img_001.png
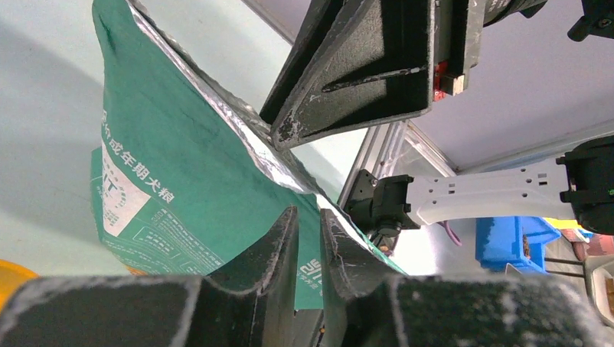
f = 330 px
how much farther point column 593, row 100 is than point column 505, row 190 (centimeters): 19.2
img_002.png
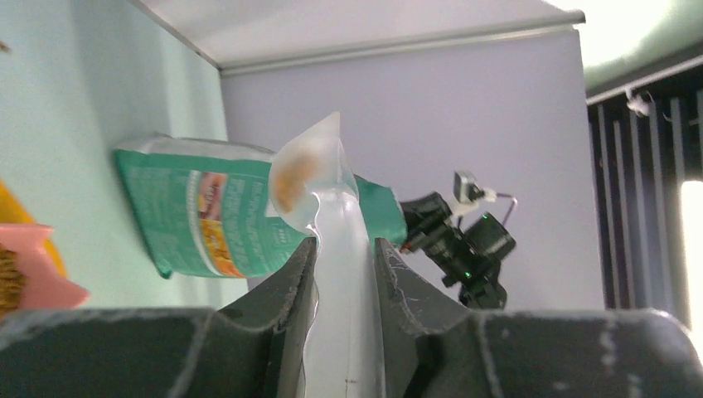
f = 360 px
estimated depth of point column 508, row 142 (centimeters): 94.6
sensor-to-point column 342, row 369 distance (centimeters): 10.5
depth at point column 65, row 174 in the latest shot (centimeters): 39.7
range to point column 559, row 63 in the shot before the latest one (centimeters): 56.7
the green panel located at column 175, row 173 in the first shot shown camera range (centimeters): 18.9
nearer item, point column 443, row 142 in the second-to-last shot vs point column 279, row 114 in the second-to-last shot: point column 279, row 114 in the second-to-last shot
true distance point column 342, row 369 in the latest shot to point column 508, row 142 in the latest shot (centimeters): 95.9
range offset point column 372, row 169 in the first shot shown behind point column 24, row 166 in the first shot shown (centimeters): 30.8
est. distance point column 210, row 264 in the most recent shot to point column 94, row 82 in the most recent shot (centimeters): 28.4
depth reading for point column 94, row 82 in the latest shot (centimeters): 45.7
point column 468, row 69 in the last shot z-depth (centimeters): 94.0
